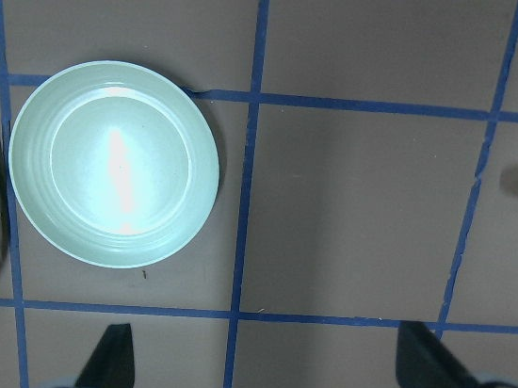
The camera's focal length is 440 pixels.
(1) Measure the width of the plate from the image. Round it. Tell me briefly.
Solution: The plate is roughly 19 centimetres across.
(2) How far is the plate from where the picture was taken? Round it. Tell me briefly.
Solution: The plate is at a depth of 43 centimetres.
